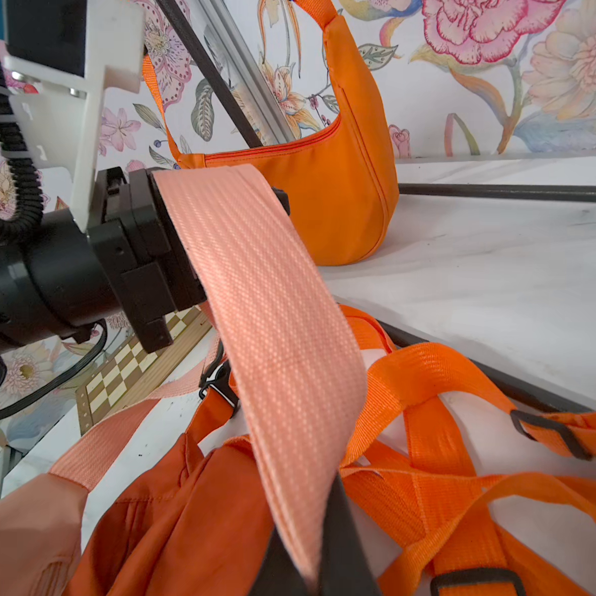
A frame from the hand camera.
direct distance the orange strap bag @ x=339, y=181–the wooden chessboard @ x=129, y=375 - 36.0 centimeters
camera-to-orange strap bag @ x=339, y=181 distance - 37.6 centimeters
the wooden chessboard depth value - 45.2 centimeters
